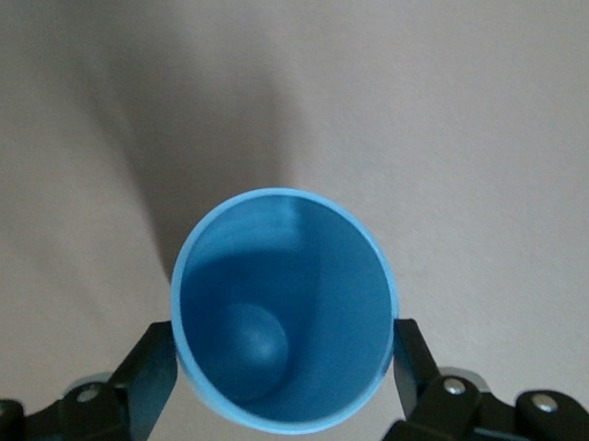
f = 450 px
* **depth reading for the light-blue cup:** 20.5 centimetres.
